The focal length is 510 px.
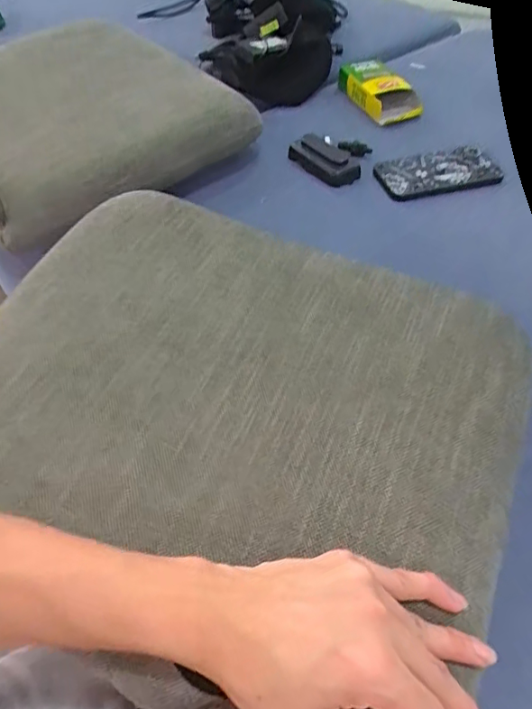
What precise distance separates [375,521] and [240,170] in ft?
1.67

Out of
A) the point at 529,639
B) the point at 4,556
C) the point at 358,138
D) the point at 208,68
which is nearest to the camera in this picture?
the point at 4,556

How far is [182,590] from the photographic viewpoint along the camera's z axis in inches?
10.74

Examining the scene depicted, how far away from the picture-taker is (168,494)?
0.34 metres

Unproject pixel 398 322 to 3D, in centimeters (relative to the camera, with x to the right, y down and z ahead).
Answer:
(11.2, -2.7, 42.7)

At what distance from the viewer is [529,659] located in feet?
1.09

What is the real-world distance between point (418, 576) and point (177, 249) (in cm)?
32.6

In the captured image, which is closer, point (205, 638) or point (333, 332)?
point (205, 638)

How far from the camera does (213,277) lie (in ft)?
1.47

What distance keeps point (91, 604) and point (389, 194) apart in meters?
0.58

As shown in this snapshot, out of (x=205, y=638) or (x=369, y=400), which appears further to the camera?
(x=369, y=400)

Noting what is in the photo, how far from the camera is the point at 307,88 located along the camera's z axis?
923 millimetres

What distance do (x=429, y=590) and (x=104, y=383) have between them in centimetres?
26.3

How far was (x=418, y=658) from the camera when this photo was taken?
263 millimetres

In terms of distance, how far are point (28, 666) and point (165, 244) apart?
1.254 ft

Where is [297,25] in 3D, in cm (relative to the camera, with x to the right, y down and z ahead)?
(4.9, -51.9, 79.9)

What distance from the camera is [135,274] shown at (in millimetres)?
440

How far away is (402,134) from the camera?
0.75m

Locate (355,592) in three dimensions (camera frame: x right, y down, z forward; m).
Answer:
(0.048, 0.127, 0.270)

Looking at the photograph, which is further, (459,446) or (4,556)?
(459,446)

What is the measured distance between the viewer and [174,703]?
29.2 cm

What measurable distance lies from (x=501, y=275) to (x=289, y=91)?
537mm

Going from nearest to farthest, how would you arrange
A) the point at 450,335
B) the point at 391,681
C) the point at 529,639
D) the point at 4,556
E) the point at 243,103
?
the point at 391,681
the point at 4,556
the point at 529,639
the point at 450,335
the point at 243,103
